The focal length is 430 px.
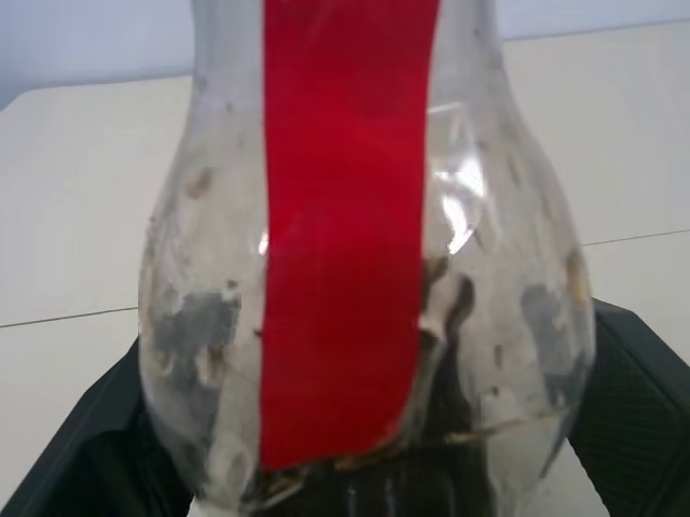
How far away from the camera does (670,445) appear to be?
59mm

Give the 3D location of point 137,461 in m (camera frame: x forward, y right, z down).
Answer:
(0.063, -0.031, 0.031)

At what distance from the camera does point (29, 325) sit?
0.218m

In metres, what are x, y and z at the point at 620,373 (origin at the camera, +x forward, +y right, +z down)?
(0.067, 0.044, 0.018)

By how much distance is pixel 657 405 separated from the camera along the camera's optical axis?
0.198ft

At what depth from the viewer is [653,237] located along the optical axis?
21.3cm

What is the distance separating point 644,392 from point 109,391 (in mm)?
81

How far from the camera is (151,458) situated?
6.5 cm

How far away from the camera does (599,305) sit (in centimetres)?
7.7

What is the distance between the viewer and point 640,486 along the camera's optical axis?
0.206 feet

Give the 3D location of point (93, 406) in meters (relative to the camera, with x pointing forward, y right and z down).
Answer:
(0.064, -0.038, 0.022)

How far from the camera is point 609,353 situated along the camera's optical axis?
0.070 metres

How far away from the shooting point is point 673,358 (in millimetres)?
65
